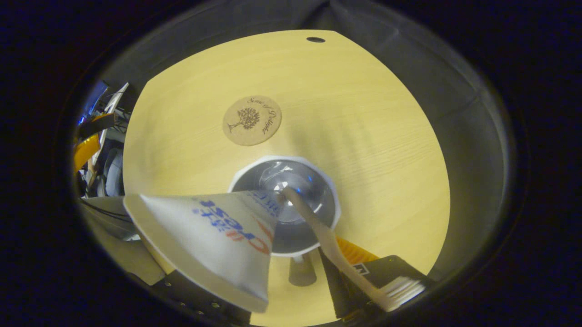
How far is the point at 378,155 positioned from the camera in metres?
0.202

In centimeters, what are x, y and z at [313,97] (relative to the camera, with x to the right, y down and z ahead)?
(3.5, -13.1, 21.5)

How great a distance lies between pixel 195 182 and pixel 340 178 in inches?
8.75

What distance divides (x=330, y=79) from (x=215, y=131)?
0.768 feet

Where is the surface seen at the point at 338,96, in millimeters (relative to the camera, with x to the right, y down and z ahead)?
(81, -140, 216)

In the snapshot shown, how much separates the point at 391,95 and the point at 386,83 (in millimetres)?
44

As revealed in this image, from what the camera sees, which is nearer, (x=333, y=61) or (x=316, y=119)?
(x=316, y=119)

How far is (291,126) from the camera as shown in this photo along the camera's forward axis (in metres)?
0.207

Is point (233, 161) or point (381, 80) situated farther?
point (381, 80)

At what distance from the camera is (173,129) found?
209 mm

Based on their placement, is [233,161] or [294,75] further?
[294,75]

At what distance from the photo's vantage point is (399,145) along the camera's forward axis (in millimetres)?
205

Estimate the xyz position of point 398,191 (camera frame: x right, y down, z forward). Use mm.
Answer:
(177, 46, 194)

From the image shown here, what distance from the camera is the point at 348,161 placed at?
0.655ft

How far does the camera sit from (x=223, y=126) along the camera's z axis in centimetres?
20.8

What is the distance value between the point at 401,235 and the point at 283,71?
0.417 m

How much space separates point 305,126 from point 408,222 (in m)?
0.265

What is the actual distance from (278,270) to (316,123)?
0.268 meters

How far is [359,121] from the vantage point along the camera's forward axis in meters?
0.209

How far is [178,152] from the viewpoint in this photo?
0.664 ft
